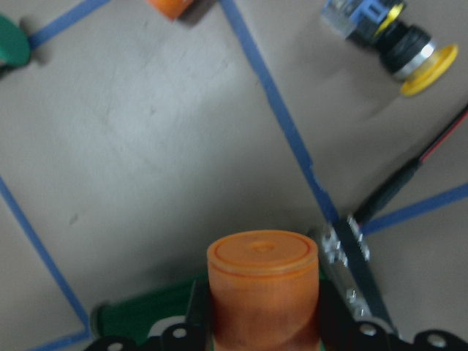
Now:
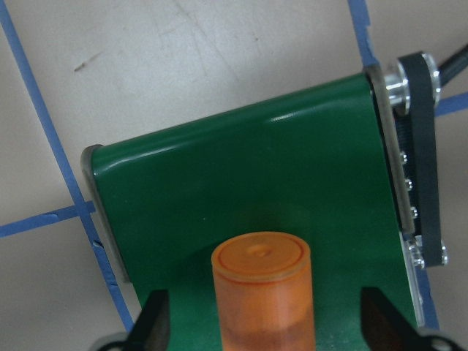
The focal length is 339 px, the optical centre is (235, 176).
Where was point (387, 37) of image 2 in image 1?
[329, 171]
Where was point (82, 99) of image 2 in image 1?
[80, 245]
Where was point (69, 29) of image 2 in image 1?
[60, 190]
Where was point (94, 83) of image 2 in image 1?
[88, 231]
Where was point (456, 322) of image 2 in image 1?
out of view
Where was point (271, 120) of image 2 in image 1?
hidden
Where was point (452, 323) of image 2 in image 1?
out of view
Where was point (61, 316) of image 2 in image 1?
out of view
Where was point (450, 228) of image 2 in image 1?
[413, 314]
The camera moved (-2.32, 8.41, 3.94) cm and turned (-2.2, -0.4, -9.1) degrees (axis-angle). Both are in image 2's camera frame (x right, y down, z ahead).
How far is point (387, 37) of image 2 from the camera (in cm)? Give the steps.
Same point in image 1: (329, 171)
Lens distortion: small
Corrected for the turn = (329, 171) rotated by (2.2, 0.4, 9.1) degrees = (332, 173)
Disparity in y = 173 − 37 = 136 px
Pixels from centre = 173 − 176 = -3 px
Depth = (focal length × move down − pixels from centre × move ahead) / disparity = (339 × 8.41 − (-3) × 3.94) / 136 = (2850.99 − (-11.82)) / 136 = 2862.81 / 136 = 21.1 cm
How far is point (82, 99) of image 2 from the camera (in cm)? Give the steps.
Same point in image 1: (80, 245)
Lens distortion: small
Corrected for the turn = (80, 245) rotated by (2.2, 0.4, 9.1) degrees = (76, 207)
Disparity in y = 207 − 99 = 108 px
Pixels from centre = 207 − 176 = 31 px
Depth = (focal length × move down − pixels from centre × move ahead) / disparity = (339 × 8.41 − 31 × 3.94) / 108 = (2850.99 − 122.14) / 108 = 2728.85 / 108 = 25.3 cm
